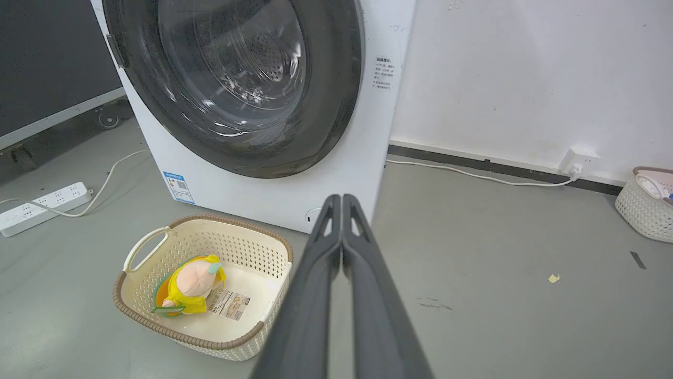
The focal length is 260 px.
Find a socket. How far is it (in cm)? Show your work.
Position in the image: (580, 157)
Edge pixels: (566, 154), (590, 171)
Span in the image = sqrt((590 - 566)**2 + (171 - 154)**2) = 29 px
Actual span ~ 10.3 cm
Distance from the camera = focal length * actual span / span in the image = 260 * 10.3 / 29 = 92.3 cm
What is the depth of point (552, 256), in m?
0.731
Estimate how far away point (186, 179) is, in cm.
71.1
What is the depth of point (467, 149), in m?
1.012
